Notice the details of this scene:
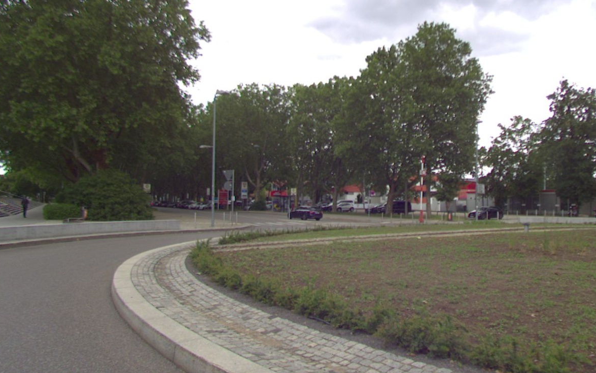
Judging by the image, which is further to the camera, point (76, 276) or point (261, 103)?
point (261, 103)

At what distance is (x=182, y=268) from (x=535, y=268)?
6.92 metres

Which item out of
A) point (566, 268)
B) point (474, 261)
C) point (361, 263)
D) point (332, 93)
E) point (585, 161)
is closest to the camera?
point (566, 268)

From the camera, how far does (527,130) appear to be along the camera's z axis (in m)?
65.4

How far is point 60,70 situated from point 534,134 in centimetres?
5623

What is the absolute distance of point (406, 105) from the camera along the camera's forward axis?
5277cm

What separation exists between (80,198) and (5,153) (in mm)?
16993

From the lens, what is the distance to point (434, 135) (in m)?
50.7

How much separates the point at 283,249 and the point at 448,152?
41.1 meters

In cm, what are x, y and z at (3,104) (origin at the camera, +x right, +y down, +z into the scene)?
(-2130, -585, 3895)

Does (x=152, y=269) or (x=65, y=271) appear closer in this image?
(x=152, y=269)

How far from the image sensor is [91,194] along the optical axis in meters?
38.5

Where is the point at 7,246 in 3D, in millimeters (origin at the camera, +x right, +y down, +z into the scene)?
(-10329, 2085, 19190)

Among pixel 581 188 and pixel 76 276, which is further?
pixel 581 188

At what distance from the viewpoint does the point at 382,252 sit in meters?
12.4

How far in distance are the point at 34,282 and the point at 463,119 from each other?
47424mm

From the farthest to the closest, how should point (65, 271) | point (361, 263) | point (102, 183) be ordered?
point (102, 183), point (65, 271), point (361, 263)

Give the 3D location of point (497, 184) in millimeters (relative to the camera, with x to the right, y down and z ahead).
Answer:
(28805, -179, 70530)

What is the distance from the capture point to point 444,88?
174ft

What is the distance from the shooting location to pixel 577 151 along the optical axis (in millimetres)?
56373

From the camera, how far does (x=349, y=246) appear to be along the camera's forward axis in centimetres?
1425

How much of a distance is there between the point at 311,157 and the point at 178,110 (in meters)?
36.6

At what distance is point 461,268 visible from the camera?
29.4 feet
